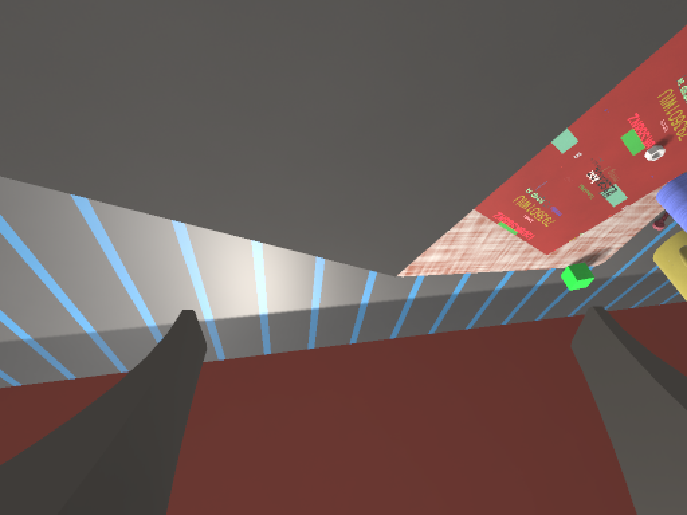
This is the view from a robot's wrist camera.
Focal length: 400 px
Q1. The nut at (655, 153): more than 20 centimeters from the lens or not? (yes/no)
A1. Yes.

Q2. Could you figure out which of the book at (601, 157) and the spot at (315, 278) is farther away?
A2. The spot at (315, 278).

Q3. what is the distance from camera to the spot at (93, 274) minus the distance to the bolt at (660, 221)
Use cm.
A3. -8.7 centimeters.

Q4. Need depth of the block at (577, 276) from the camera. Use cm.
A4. 43.5 centimeters.

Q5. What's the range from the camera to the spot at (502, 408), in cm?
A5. 67.6 centimeters.

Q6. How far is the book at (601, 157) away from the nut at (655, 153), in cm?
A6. 4.2 centimeters.

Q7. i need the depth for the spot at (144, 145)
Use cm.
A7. 15.1 centimeters.

